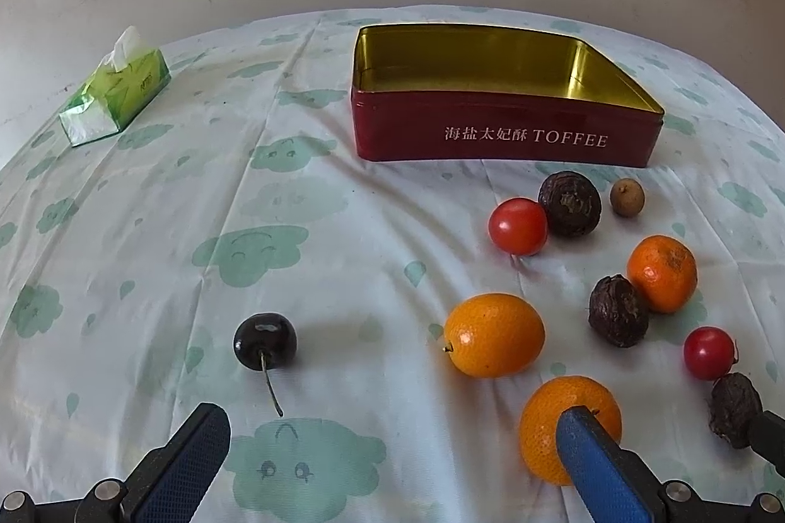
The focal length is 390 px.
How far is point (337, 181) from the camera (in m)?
0.24
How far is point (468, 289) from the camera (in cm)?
18.8
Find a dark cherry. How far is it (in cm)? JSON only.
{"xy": [268, 334], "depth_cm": 15.6}
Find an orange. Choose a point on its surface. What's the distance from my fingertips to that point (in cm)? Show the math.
Where the fingertips would meet: pixel (391, 394), depth ≈ 13.1 cm
Orange: pixel (492, 332), depth ≈ 14.3 cm
Ahead = object depth - fingertip depth = 14.3 - 13.1 = 1.2 cm
Right of the fingertips ≈ 3.8 cm
Down from the fingertips ≈ -2.0 cm
Total distance = sqrt(ahead^2 + right^2 + down^2) = sqrt(1.2^2 + 3.8^2 + (-2.0)^2) = 4.5 cm
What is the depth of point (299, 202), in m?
0.23
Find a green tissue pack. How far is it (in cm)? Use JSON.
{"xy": [132, 73], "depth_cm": 32.9}
